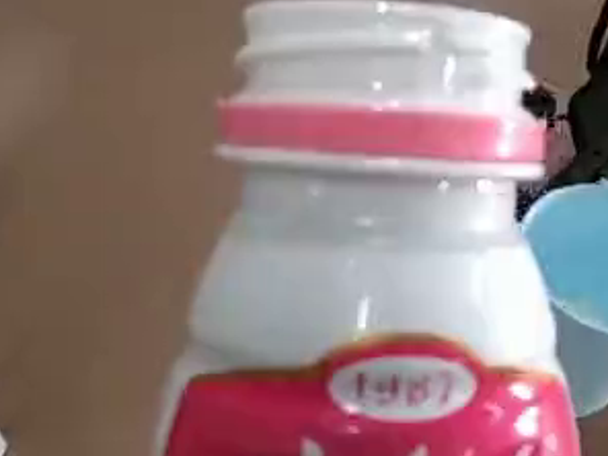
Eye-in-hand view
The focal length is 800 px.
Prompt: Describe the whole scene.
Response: A white bottle with no cap fills much of the view, with a pink ring around its neck and a deep pink label lower down. Behind it is a plain brown surface. On the right are a light blue rounded object and something black, both partly out of view.

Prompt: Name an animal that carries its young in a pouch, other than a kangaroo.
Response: A wombat carries its young in a pouch.

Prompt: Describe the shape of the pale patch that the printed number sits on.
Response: It is a horizontal oval.

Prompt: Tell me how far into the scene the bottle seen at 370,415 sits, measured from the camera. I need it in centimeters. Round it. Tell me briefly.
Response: Estimated at 7 centimetres.

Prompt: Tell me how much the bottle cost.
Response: Can't tell from the photo.

